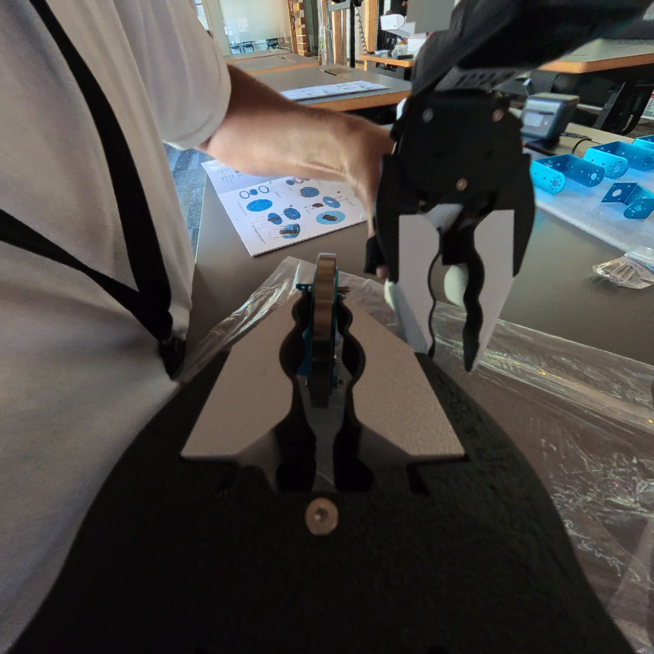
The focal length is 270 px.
Between the spot at pixel column 452, row 407 and the spot at pixel column 46, row 156, the one more in the foreground is the spot at pixel column 452, row 407.
The distance from the spot at pixel column 205, row 341 to the spot at pixel column 423, row 299 is 183 millimeters.
The distance from the spot at pixel column 452, row 407 to the spot at pixel column 537, row 96 is 708 millimeters.
Between the spot at pixel column 560, row 60 and the spot at pixel column 46, row 156, the distance is 1784 millimeters.
